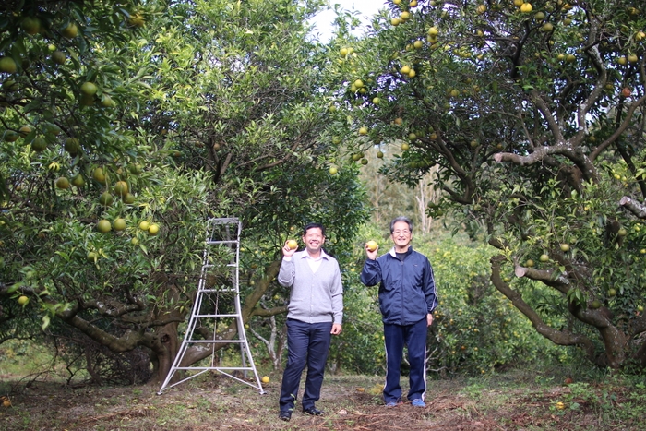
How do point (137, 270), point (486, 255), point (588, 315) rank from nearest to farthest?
point (137, 270) < point (588, 315) < point (486, 255)

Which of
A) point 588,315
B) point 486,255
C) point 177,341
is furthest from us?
point 486,255

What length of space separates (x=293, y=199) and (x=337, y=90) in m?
1.11

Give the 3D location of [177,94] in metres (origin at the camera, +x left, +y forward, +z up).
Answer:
(1.17, 5.28, 0.98)

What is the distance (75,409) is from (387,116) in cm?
344

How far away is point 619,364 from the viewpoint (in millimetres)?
5340

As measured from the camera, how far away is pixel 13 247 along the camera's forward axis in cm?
446

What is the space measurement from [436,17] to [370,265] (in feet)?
6.59

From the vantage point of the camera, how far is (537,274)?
5.10 metres

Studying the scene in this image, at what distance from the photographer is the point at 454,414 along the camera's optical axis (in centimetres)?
464

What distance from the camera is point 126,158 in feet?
9.82

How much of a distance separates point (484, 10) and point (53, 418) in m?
4.35

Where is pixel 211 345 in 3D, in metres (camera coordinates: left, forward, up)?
(1.09, 6.41, -1.28)

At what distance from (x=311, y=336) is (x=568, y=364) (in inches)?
127

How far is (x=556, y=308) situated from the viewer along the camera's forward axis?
645 centimetres

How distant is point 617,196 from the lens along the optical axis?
4.70 m

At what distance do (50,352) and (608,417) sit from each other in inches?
250

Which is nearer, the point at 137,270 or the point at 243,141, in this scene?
the point at 137,270

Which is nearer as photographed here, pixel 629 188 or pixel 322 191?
pixel 629 188

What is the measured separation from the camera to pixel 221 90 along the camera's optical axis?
18.2 ft

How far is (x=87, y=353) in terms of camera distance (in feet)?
21.7

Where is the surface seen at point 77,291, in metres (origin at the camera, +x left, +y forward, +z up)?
(1.77, 4.70, -0.55)

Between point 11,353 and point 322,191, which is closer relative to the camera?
point 322,191
